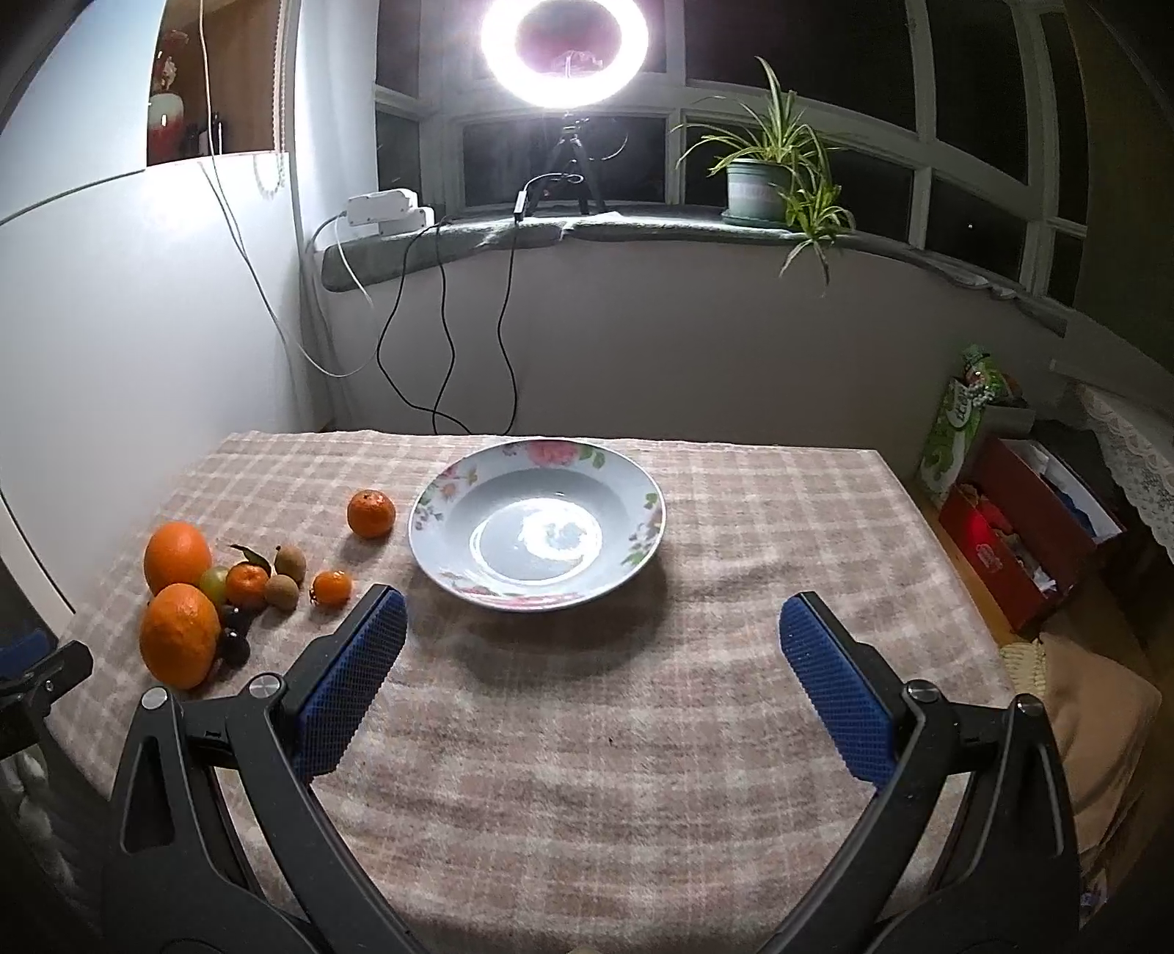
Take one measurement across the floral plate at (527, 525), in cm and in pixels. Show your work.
True size ≈ 17.4 cm
Edges: (410, 525), (663, 525)
Size in the image = 663 - 410 = 253 px
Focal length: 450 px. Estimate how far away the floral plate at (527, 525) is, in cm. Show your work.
Depth = focal length · true size / size in the image = 450 · 17.4 / 253 = 30.9 cm
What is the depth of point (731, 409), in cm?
72.9
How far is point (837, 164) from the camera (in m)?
1.08
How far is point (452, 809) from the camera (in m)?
0.16
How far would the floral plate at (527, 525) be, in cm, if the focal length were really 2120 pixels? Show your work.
Depth = focal length · true size / size in the image = 2120 · 17.4 / 253 = 145.8 cm
